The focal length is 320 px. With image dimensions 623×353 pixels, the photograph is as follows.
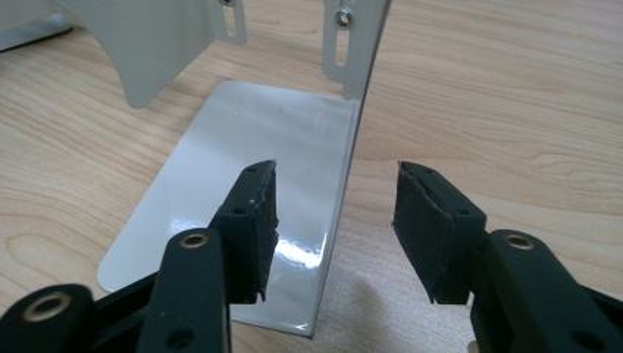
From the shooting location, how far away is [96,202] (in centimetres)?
14.2

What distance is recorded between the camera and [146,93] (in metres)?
0.183

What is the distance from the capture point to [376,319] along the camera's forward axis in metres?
0.114

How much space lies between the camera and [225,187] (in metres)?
0.150

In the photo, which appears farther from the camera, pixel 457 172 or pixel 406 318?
pixel 457 172

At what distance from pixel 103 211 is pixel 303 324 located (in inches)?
3.91

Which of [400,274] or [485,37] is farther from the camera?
[485,37]

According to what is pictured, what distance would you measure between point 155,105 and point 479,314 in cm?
18.8

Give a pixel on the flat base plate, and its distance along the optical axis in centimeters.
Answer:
(227, 146), 16.7 centimeters

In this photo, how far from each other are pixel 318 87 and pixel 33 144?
158 millimetres

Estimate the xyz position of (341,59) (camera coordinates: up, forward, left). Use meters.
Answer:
(0.082, 0.223, -0.022)

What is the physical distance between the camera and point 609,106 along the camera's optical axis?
204 millimetres

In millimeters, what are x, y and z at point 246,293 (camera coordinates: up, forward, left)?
(-29, 78, 16)

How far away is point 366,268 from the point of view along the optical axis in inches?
4.99

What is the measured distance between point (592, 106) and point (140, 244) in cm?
27.0

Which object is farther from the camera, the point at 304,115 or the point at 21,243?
the point at 304,115

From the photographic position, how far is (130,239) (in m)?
0.131

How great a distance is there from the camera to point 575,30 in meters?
0.274
